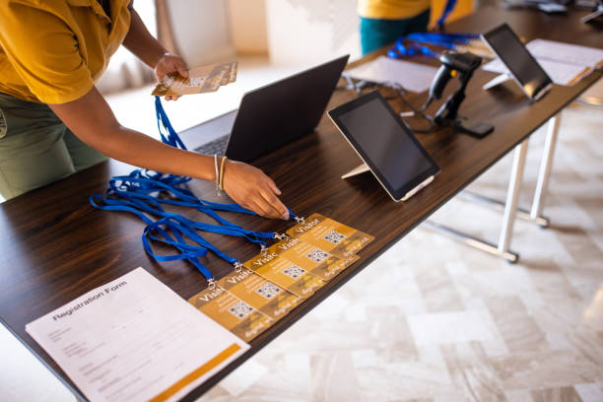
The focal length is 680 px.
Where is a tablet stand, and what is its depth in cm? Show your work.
Pixel: (367, 168)
Edges: (343, 174), (422, 188)
Size in the image = √((422 − 343)² + (188 − 174)²) = 80 px
True size ≈ 15.8 cm
Depth = focal length × true size / size in the image = 680 × 15.8 / 80 = 134.3 cm
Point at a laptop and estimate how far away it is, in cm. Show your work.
Pixel: (269, 114)
Edges: (198, 152), (348, 57)
Size in the image = √((348 − 198)² + (152 − 57)²) = 178 px
True size ≈ 36.0 cm
Depth = focal length × true size / size in the image = 680 × 36.0 / 178 = 137.5 cm
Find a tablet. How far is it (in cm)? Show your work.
Pixel: (385, 145)
Edges: (349, 102), (421, 187)
Size in the image = √((421 − 349)² + (187 − 102)²) = 111 px
True size ≈ 21.6 cm
Depth = focal length × true size / size in the image = 680 × 21.6 / 111 = 132.3 cm
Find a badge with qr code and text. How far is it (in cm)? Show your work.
Pixel: (330, 235)
Edges: (291, 228), (373, 239)
Size in the image = √((373 − 291)² + (239 − 228)²) = 83 px
True size ≈ 14.8 cm
Depth = focal length × true size / size in the image = 680 × 14.8 / 83 = 121.3 cm
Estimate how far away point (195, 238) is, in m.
1.195
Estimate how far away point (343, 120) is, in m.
1.295
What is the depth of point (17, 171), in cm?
135.5
